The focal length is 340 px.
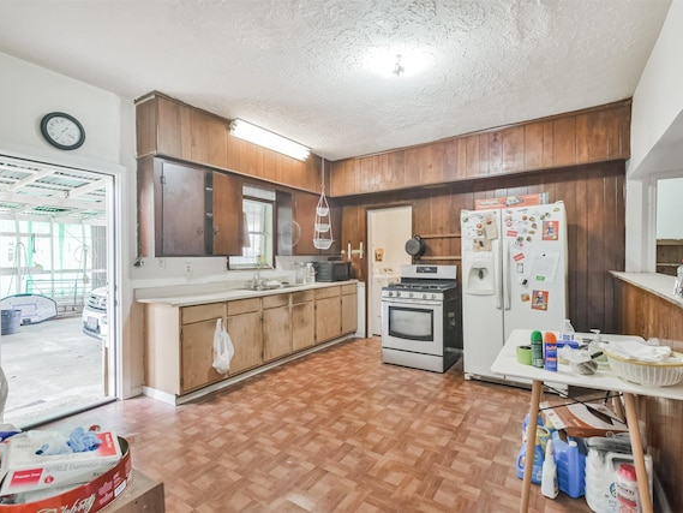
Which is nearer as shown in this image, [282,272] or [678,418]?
[678,418]

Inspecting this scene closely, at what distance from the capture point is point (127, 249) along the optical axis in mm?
3060

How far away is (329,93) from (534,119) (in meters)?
2.08

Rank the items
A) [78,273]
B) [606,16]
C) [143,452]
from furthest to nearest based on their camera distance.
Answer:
[78,273]
[143,452]
[606,16]

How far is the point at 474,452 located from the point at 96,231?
29.9 ft

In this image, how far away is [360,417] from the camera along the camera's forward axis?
8.47 ft

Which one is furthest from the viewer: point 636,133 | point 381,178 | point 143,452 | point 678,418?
point 381,178

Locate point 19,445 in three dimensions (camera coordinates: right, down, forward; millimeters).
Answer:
(-739, 435, 815)

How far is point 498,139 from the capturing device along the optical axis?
350 centimetres

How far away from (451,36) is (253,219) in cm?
303

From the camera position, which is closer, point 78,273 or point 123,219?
point 123,219

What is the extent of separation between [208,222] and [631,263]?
4.06 m

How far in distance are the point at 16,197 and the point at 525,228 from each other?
7429mm

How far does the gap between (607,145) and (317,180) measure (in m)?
3.26

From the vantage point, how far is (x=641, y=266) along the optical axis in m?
2.95

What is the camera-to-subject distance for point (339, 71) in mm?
2484

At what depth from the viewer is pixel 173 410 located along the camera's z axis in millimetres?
2807

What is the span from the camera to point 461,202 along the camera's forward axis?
4.11 m

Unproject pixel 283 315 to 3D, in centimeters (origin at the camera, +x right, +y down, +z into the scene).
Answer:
(-64, 66, 384)

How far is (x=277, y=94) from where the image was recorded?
9.40ft

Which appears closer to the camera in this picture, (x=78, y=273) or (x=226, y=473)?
(x=226, y=473)

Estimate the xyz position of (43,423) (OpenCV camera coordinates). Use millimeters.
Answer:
(-2220, 1250, 2636)

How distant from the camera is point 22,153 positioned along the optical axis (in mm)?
2493
